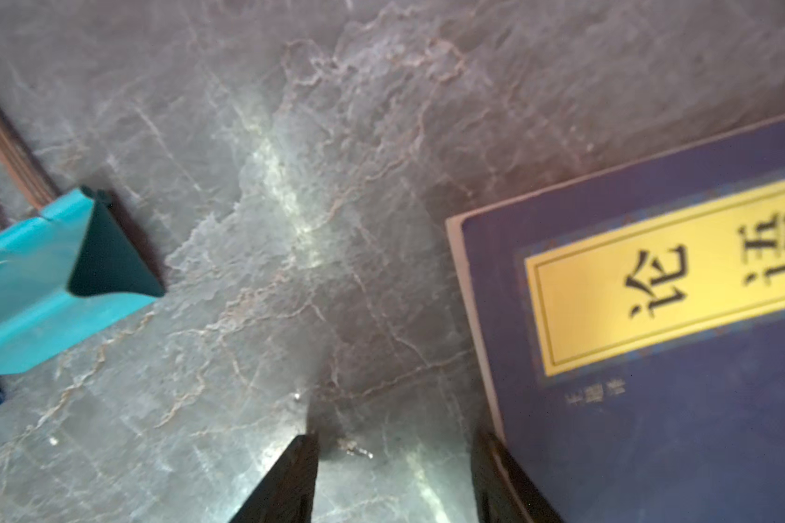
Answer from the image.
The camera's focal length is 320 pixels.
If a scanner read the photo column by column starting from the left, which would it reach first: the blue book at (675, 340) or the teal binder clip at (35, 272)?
the teal binder clip

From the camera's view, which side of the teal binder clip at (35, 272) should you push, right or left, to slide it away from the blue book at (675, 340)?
right

